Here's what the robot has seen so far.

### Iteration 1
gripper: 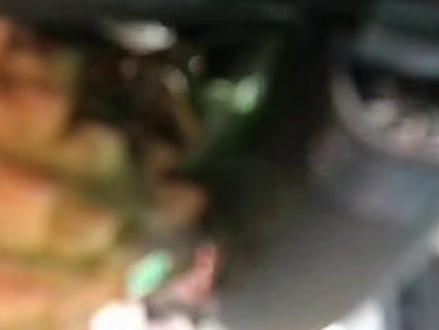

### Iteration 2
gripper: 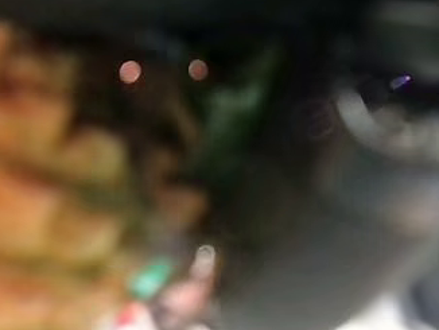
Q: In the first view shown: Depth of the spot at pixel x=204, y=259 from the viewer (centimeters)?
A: Around 8 cm
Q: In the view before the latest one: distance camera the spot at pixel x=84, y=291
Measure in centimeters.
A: Around 7 cm
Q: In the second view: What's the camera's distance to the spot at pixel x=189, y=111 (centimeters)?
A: Around 8 cm
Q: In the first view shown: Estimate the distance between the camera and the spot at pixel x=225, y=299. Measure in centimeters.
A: Around 8 cm
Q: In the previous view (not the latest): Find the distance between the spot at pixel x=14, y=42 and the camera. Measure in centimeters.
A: Around 7 cm
